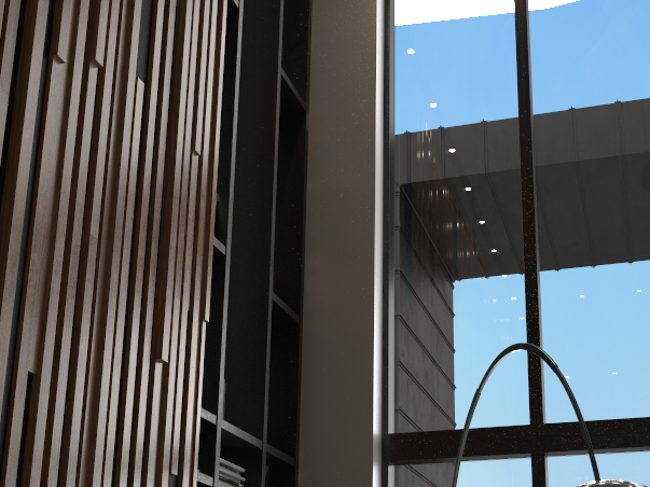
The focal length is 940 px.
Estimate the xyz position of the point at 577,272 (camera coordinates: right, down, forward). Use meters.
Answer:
(1.41, 0.15, 5.23)

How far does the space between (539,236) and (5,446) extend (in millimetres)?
3537

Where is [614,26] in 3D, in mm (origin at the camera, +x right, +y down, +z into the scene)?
(1732, -1282, 5792)

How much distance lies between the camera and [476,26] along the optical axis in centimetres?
612

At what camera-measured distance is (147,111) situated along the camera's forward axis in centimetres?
366

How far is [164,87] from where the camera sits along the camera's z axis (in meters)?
3.80

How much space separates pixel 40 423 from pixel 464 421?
288cm

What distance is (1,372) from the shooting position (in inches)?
102

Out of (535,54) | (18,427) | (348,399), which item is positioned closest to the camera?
(18,427)

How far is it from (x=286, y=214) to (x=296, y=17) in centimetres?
134

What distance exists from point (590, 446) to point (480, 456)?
2.67 metres

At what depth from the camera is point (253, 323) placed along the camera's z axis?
16.1 feet

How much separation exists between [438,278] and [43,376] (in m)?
3.10

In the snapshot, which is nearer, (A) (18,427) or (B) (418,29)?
(A) (18,427)

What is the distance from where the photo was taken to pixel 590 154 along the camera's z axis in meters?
5.50

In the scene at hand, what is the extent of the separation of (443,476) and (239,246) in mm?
1655

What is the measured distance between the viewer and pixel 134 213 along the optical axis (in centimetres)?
347

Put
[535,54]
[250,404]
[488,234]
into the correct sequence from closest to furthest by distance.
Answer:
[250,404] → [488,234] → [535,54]

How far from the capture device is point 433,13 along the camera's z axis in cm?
627

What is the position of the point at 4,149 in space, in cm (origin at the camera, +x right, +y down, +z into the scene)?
(-90, -25, 284)

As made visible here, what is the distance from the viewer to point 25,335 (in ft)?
9.04

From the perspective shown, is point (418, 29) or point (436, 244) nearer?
point (436, 244)
